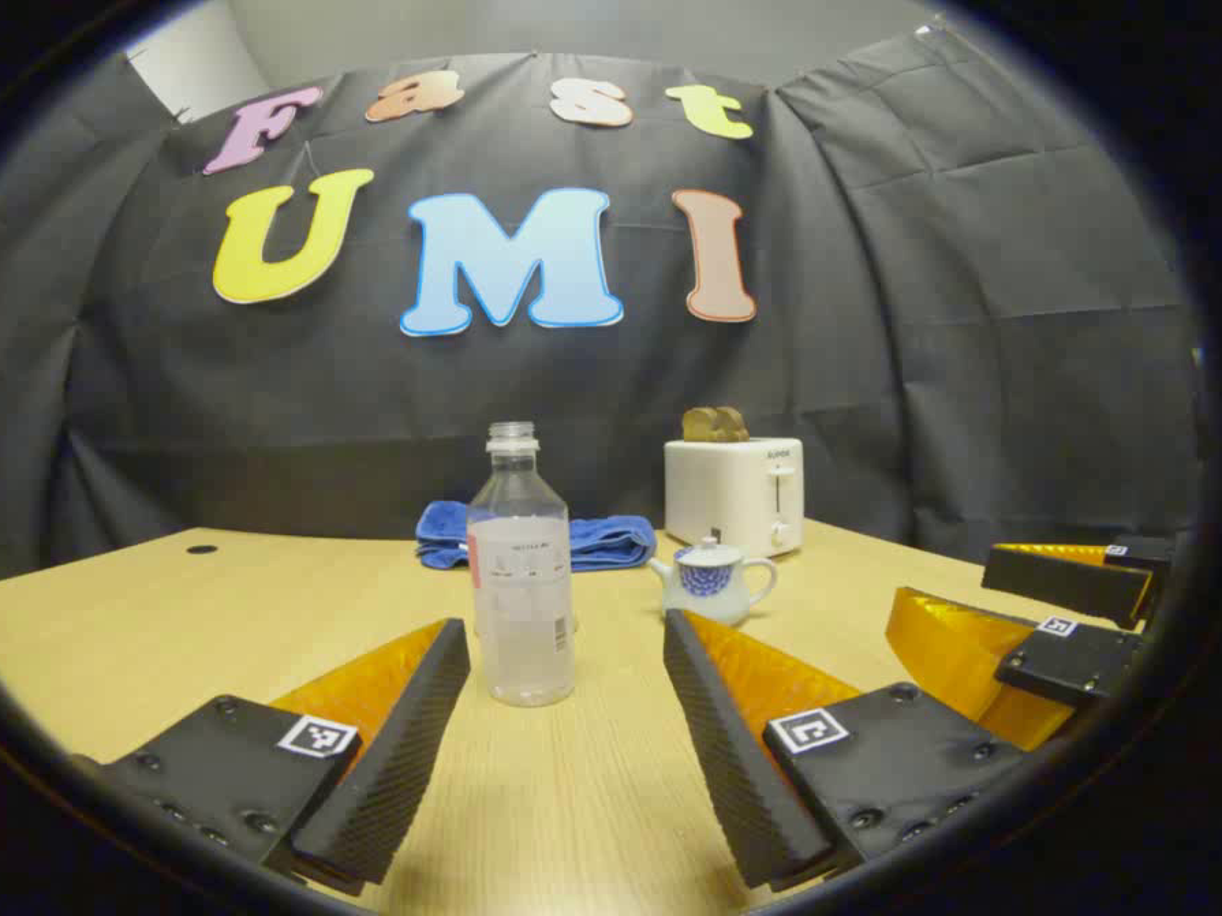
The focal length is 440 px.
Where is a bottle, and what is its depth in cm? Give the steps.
Location: (519, 518)
Endpoints: (470, 566), (569, 561)
Apparent span = √((569 − 470)² + (566 − 561)²) = 99 px
Actual span ≈ 6.2 cm
Distance from the camera = focal length × actual span / apparent span = 440 × 6.2 / 99 = 27.6 cm
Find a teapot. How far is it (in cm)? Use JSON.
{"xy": [701, 579], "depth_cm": 34.1}
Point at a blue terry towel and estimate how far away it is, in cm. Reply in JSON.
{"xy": [616, 538], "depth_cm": 57.6}
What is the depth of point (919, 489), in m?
0.587
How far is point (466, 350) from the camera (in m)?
0.683
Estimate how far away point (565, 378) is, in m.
0.693
